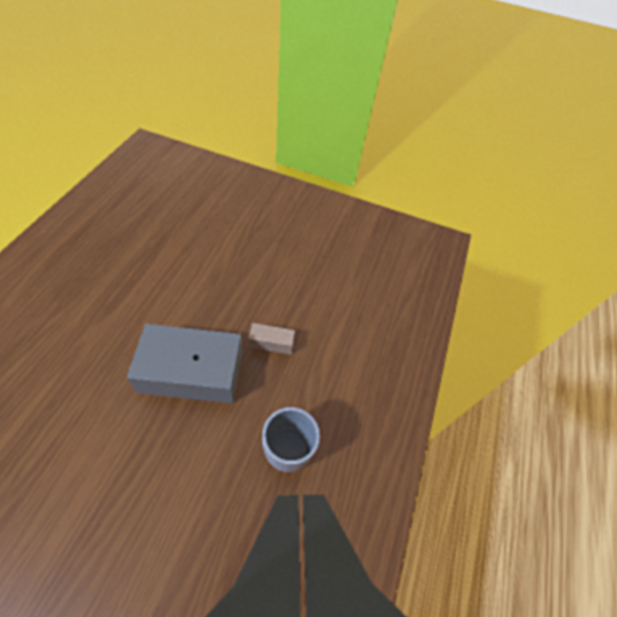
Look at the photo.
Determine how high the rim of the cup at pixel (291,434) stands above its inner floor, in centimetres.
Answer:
5.3 cm.
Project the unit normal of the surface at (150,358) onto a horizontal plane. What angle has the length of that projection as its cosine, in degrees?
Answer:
90°.
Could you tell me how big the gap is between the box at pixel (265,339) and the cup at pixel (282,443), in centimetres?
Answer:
9.0 cm.
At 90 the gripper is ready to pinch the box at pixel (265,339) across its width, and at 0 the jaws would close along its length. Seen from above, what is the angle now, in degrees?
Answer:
10°.
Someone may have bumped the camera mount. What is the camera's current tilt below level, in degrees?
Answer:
54°.
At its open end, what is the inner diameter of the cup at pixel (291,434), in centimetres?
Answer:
4.7 cm.
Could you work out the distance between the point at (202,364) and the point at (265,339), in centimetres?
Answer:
7.9 cm.
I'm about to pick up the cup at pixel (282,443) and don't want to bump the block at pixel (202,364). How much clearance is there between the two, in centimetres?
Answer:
5.4 cm.
